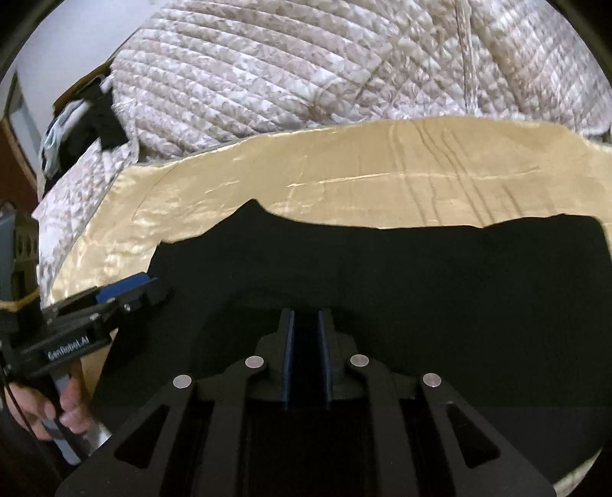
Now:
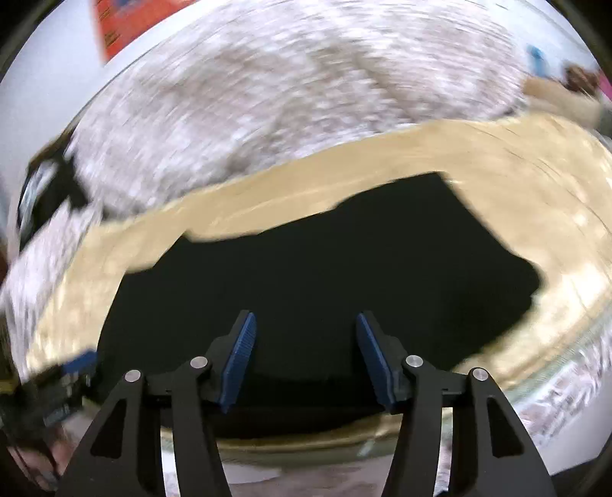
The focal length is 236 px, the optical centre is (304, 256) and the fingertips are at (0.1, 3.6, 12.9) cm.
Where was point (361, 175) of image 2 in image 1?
[494, 171]
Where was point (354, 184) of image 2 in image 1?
[489, 183]
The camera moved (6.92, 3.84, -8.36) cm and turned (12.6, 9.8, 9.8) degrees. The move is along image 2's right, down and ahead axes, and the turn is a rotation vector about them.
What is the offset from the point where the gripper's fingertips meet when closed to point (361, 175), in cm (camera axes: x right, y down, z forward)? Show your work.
Same point in image 1: (494, 171)
Lens distortion: too large to triangulate
Estimated depth: about 30.8 cm
Right of the camera: about 7.9 cm
Down from the camera: about -11.4 cm
From the fingertips = (right, down, depth) - fingertips = (7.9, -11.4, 30.8) - (0.1, 3.6, 12.9) = (7.8, -15.0, 17.9) cm
Between the fingers? no
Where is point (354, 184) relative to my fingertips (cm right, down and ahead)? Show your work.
Same point in image 1: (489, 183)
Lens distortion: too large to triangulate
Estimated depth: about 29.4 cm
Right of the camera: about 6.5 cm
Down from the camera: about -9.4 cm
From the fingertips = (right, down, depth) - fingertips = (6.5, -9.4, 29.4) - (0.1, 3.6, 12.9) = (6.4, -13.0, 16.5) cm
Between the fingers? no
